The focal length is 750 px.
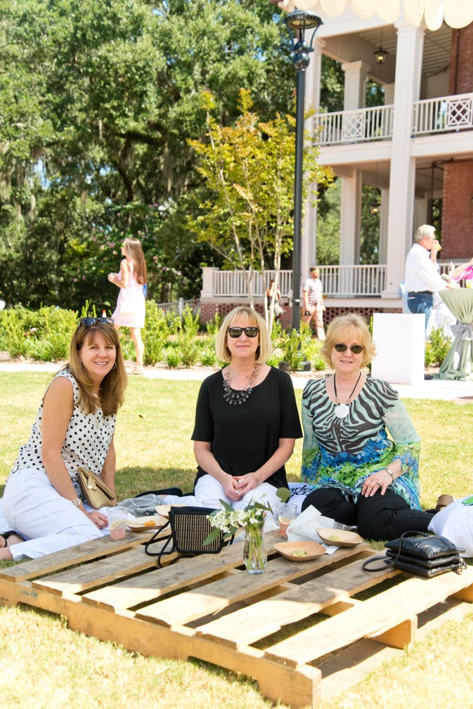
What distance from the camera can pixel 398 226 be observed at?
1878 centimetres

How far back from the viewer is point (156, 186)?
93.7ft

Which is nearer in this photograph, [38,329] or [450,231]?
[38,329]

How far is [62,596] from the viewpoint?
2937mm

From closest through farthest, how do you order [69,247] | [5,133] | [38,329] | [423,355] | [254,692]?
[254,692] → [423,355] → [38,329] → [5,133] → [69,247]

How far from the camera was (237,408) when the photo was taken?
4.38 metres

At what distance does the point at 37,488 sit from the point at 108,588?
1151 mm

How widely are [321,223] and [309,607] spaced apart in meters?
37.5

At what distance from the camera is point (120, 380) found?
4.30 m

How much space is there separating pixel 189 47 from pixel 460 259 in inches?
459

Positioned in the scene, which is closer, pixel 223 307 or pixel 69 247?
pixel 223 307

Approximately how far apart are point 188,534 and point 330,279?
17542 millimetres

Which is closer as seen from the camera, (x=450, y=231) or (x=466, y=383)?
(x=466, y=383)

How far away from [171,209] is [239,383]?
72.6ft

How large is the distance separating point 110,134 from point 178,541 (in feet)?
82.1

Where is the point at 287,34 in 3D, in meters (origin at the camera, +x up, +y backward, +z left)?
(10.81, -25.37, -1.71)

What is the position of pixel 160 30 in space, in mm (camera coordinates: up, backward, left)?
(10512, -24359, 2453)

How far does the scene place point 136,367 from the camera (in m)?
11.4

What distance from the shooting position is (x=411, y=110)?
1873 cm

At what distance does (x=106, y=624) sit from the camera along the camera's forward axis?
9.25ft

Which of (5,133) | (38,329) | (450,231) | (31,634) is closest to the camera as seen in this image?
(31,634)

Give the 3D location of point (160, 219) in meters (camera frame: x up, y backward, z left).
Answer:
(4.72, -26.28, 2.67)

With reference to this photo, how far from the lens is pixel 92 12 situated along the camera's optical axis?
81.4 ft
